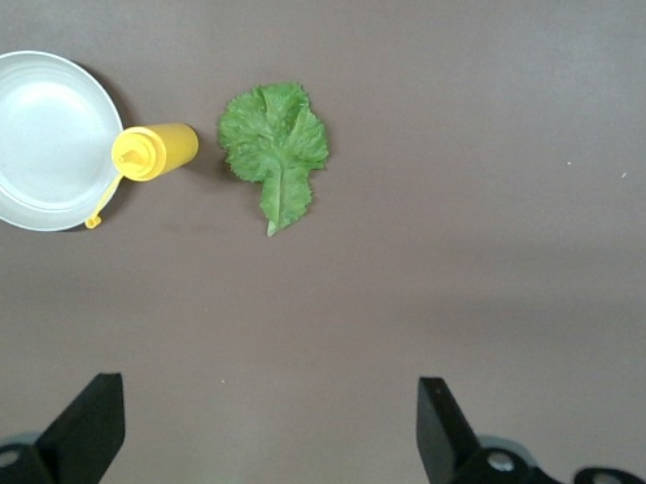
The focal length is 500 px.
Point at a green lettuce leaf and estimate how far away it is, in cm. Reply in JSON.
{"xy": [275, 145], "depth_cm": 55.3}
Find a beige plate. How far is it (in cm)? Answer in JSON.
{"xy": [30, 140], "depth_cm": 57.1}
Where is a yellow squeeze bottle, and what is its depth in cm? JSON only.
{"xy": [156, 149], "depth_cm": 43.0}
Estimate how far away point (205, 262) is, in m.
0.60
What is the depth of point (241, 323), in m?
0.61
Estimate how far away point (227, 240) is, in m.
0.59
